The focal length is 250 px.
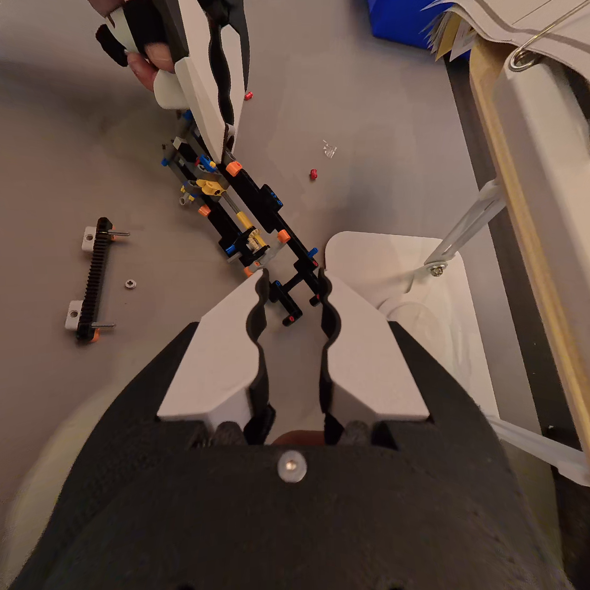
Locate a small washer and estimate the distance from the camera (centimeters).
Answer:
[130,283], 21.5 centimeters

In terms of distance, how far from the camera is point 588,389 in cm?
8.6

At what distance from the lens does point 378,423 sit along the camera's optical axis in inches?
2.47

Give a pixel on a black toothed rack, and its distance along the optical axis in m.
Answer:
(92,281), 0.198 m

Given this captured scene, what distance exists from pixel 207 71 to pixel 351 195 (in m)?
0.176

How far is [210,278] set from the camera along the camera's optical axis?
0.231 metres

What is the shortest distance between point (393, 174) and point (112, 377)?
0.364m

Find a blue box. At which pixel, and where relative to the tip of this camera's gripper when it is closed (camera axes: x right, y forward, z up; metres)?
(399, 22), offset (0.151, 0.207, 0.381)

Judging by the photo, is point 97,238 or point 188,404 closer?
point 188,404

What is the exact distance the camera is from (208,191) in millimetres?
205

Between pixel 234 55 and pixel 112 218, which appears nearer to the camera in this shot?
pixel 234 55

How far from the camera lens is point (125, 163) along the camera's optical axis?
24.5 centimetres

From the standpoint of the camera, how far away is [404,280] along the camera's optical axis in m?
0.268

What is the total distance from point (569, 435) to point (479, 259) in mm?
192

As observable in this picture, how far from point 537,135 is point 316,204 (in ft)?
0.657

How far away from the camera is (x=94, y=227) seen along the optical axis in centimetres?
20.8

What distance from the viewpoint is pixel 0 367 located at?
0.596ft

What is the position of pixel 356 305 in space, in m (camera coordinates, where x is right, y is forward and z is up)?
(0.025, 0.102, -0.004)

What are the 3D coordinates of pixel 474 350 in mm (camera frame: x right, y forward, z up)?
(188, 259, -58)
